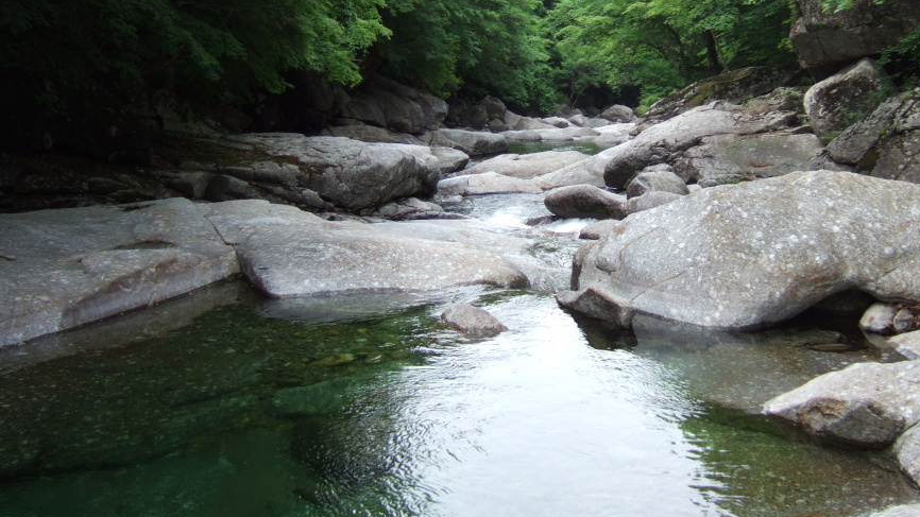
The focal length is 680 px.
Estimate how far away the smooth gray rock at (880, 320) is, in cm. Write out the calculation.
Edges: (859, 319), (893, 319)
True size ≈ 26.9 cm
Size in pixels = 893 - 859 = 34 px
Depth = focal length · true size / size in pixels = 680 · 26.9 / 34 = 538.0 cm
